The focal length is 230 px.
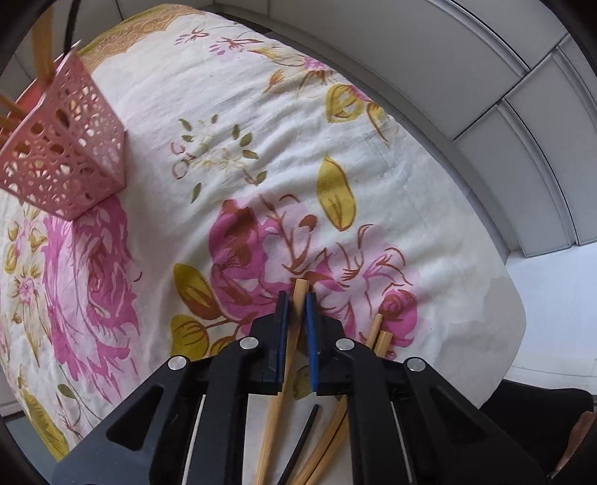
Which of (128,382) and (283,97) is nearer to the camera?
(128,382)

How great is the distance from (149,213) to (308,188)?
105 mm

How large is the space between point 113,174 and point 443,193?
0.793 feet

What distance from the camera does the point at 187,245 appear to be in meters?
0.126

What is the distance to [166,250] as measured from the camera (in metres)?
0.124

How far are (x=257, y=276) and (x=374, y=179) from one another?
98 millimetres

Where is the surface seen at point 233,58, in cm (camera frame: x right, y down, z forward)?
(-6.2, -17.8, 16.0)

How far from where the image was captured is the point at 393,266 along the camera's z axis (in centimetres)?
13.6

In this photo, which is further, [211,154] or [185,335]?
[211,154]

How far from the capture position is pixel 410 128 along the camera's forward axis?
0.558 metres

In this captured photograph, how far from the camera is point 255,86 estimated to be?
6.02 inches

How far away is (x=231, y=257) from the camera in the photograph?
12.8cm

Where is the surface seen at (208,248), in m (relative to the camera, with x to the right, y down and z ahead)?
(-0.053, 0.002, 0.127)

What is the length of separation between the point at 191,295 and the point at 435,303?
156 mm

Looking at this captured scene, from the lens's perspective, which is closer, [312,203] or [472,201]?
[312,203]

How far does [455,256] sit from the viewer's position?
141mm

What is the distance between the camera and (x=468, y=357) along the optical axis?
0.128 metres

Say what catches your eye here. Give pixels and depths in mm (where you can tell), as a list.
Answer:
- wooden chopstick (277, 402): 112 mm
- thin black stick (301, 439): 107 mm
- pink perforated holder (65, 160)
- floral cloth (231, 111): 146 mm
